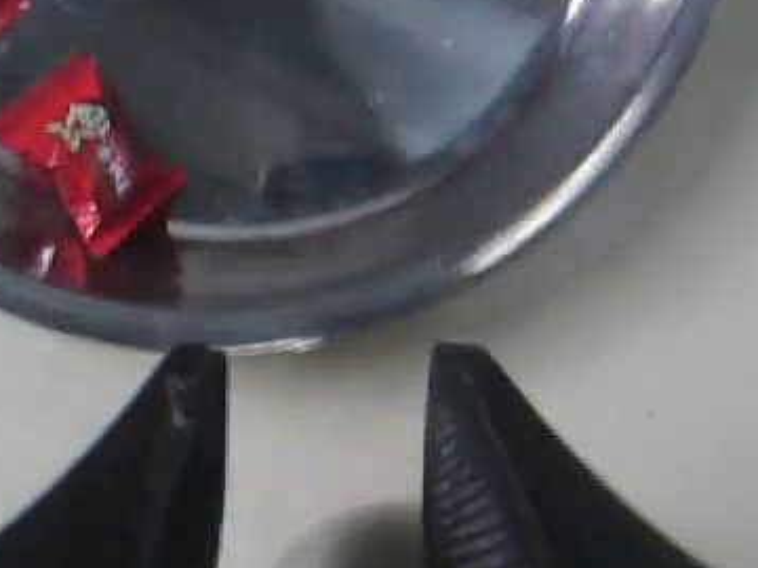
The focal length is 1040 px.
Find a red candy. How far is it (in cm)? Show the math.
Location: (66, 129)
Edge pixels: (36, 88), (142, 222)
Span in pixels = sqrt((142 - 36)**2 + (222 - 88)**2) = 171 px
Actual span ~ 4.1 cm
Distance from the camera = focal length * actual span / span in pixels = 1040 * 4.1 / 171 = 24.9 cm
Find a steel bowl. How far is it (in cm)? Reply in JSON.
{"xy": [396, 38], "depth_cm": 26.1}
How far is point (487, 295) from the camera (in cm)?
25.3
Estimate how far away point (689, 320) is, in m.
0.254
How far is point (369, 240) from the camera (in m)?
0.243
